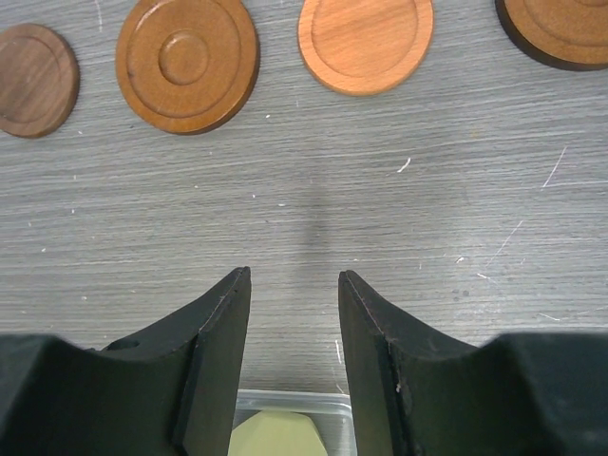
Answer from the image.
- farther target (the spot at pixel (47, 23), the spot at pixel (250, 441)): the spot at pixel (47, 23)
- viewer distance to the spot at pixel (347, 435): 0.260m
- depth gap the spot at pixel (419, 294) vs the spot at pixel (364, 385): 0.162m
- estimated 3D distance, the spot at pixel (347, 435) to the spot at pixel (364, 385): 0.201m
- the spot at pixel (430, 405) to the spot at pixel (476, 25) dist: 0.263m
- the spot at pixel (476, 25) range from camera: 0.239m
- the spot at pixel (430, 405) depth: 0.054m
